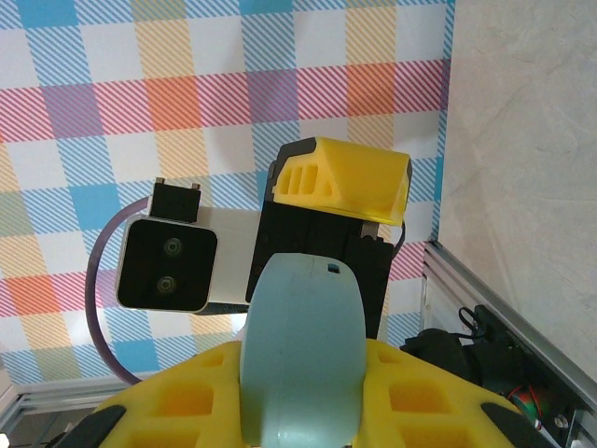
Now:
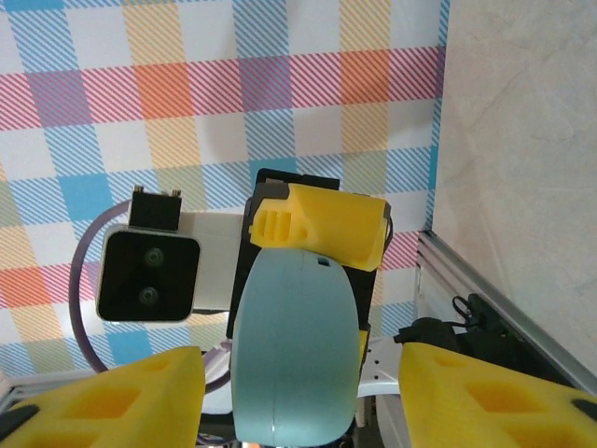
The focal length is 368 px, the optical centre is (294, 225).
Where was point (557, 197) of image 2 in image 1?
[562, 209]
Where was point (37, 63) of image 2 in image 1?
[52, 76]
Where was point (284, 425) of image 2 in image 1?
[289, 430]
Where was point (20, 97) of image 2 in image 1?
[35, 110]
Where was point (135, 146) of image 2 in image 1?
[145, 156]
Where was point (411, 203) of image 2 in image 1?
[417, 214]
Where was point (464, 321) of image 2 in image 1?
[470, 333]
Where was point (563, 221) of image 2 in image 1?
[569, 233]
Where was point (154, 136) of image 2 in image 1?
[163, 147]
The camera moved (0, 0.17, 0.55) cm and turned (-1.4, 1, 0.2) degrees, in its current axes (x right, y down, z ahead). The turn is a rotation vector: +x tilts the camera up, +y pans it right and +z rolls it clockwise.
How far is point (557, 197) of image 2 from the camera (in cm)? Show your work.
In image 1: (562, 209)
Lens distortion: small
Corrected for the turn = (562, 209) rotated by (1.4, -1, -0.2) degrees = (553, 199)
Disparity in x = 553 - 557 = -4 px, too small to triangulate
Depth by eye ≈ 38.6 cm
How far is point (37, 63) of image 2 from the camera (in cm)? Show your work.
In image 1: (52, 76)
Lens distortion: small
Corrected for the turn = (52, 76) rotated by (1.4, -1, -0.2) degrees = (40, 64)
Disparity in x = 40 - 37 = 3 px, too small to triangulate
Depth by eye ≈ 59.8 cm
